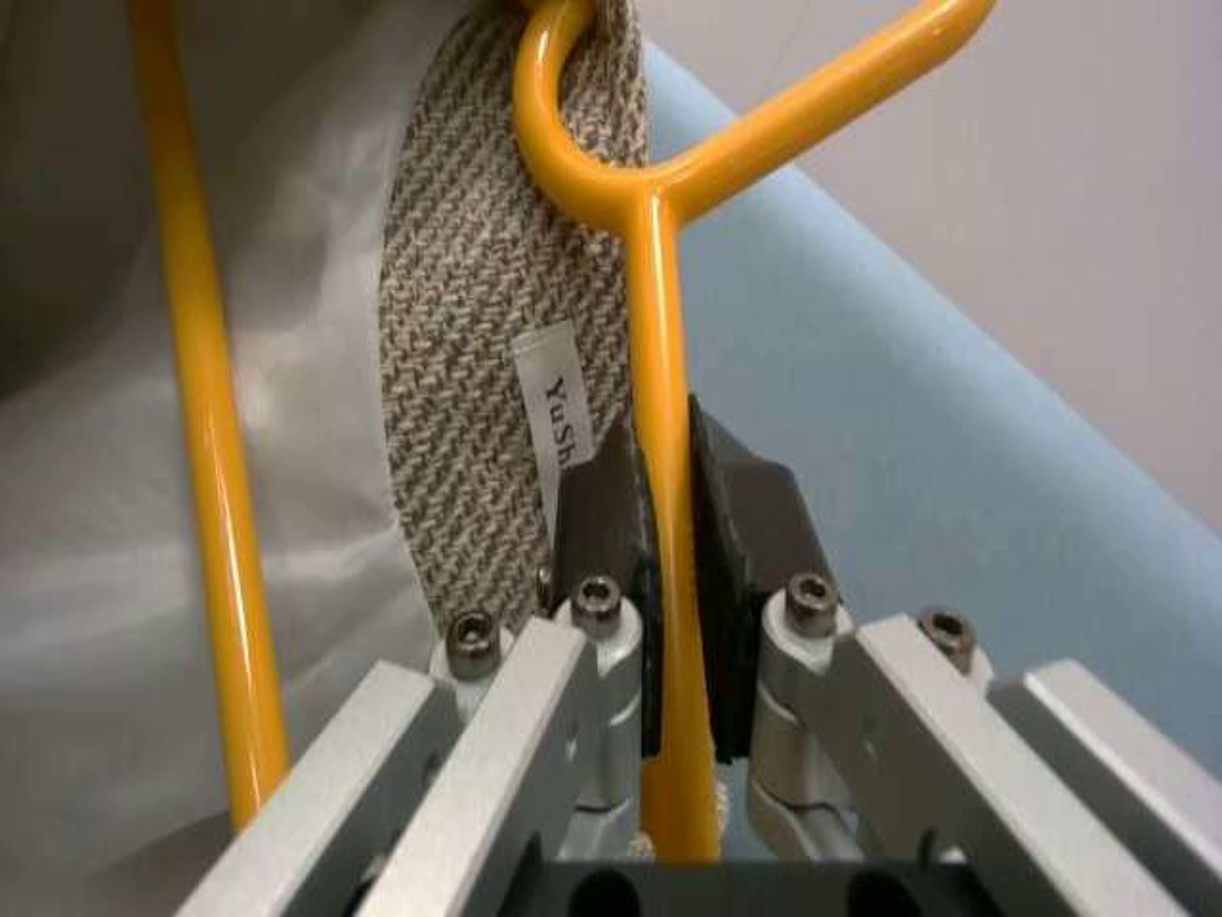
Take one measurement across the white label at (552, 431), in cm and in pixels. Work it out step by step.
True size ≈ 1.5 cm
Endpoints: (531, 436), (591, 424)
Size in the image = √((591 - 531)² + (436 - 424)²) = 61 px
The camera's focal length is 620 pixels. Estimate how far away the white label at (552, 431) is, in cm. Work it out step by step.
Distance = focal length · true size / size in the image = 620 · 1.5 / 61 = 15.2 cm
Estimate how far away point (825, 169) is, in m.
0.60
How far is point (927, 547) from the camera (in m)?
0.45
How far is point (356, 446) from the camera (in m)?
0.15
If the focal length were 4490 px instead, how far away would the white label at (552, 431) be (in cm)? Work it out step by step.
Distance = focal length · true size / size in the image = 4490 · 1.5 / 61 = 110.4 cm
